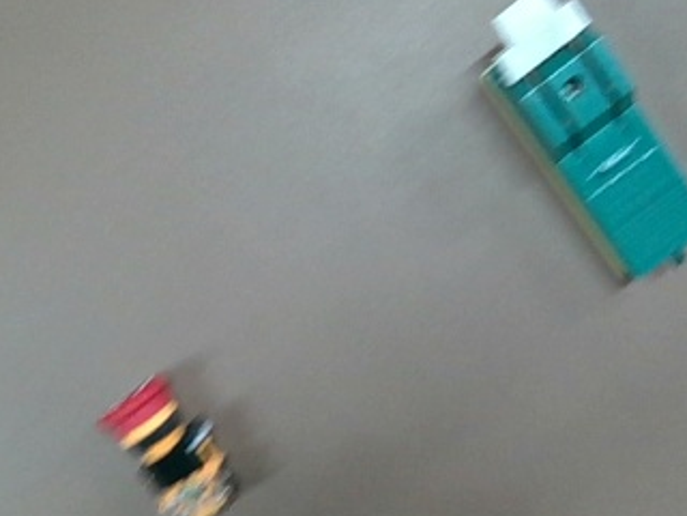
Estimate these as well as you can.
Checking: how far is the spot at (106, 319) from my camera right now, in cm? 43.1 cm.
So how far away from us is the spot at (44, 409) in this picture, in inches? 17.2 in.
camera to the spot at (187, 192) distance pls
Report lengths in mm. 425 mm.
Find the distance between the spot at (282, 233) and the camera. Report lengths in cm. 42.4 cm.
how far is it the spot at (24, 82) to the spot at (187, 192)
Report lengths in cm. 9.7 cm.
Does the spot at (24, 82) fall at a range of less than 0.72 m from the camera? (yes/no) Yes.
